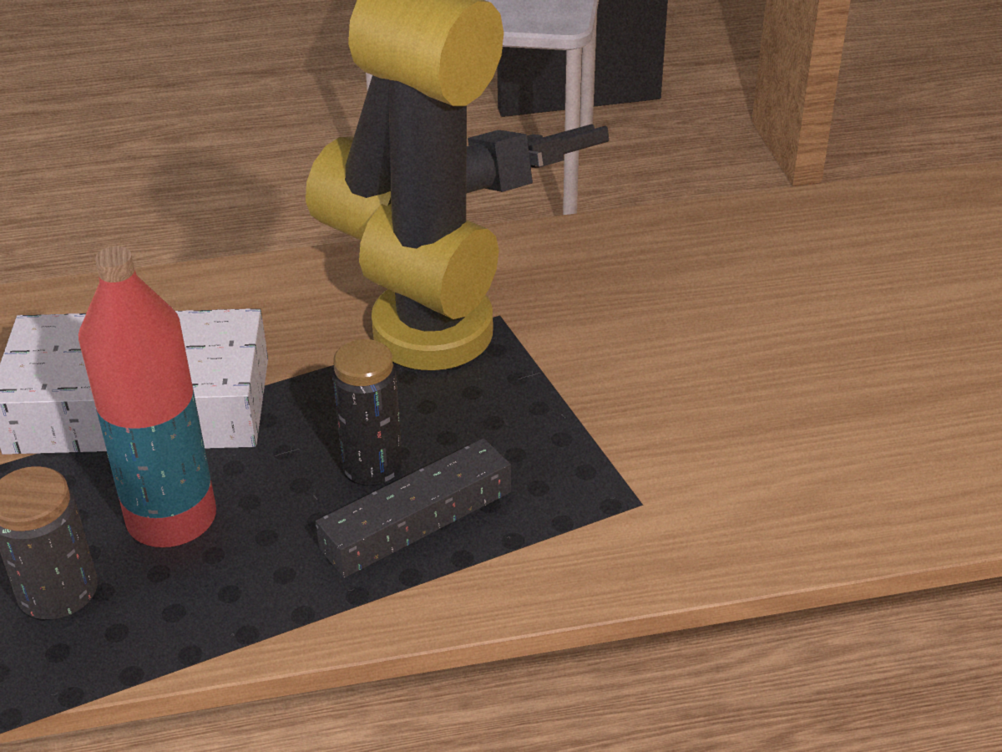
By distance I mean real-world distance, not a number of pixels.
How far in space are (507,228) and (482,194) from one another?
1310mm

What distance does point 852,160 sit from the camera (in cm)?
318.2

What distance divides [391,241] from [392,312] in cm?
10.6

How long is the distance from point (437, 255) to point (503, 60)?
181.5 centimetres

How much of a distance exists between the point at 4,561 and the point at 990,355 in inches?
41.00

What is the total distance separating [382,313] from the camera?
1.62 meters

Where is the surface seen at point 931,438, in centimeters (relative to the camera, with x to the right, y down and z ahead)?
(44.3, 6.4, 151.2)

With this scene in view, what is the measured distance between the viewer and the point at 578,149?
1.75 meters

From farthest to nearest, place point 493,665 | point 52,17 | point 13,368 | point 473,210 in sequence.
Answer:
1. point 52,17
2. point 473,210
3. point 493,665
4. point 13,368

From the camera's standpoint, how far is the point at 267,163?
319.4 cm

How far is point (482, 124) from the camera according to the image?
10.847ft

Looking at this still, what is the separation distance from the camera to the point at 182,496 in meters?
1.37

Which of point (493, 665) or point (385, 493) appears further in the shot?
point (493, 665)

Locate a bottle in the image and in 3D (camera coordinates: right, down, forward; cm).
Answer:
(146,406), at (-31.1, 2.7, 129.1)

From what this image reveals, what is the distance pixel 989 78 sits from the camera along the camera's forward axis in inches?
135.57

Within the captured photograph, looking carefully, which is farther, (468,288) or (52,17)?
(52,17)

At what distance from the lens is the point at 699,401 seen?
155.8 cm

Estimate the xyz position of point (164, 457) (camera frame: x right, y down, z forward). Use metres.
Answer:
(-0.305, 0.074, 1.334)
